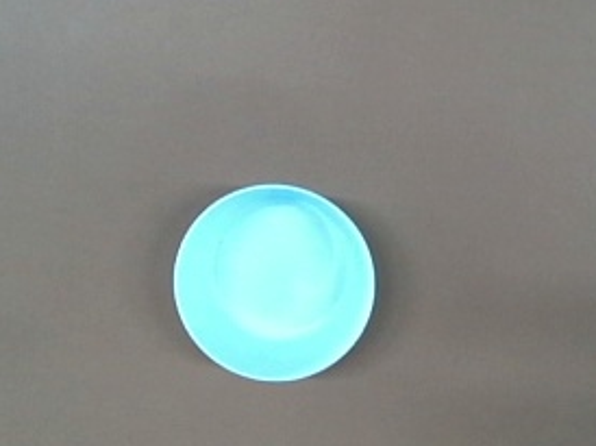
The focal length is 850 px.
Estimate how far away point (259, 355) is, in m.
0.536
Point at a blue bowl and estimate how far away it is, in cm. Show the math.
Location: (275, 281)
Opposite edges: (172, 283), (375, 283)
Span in pixels = 375 - 172 = 203 px
Real span ~ 12.6 cm
Distance from the camera = focal length * real span / span in pixels = 850 * 12.6 / 203 = 52.8 cm
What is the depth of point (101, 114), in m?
0.539
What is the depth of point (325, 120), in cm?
53.3
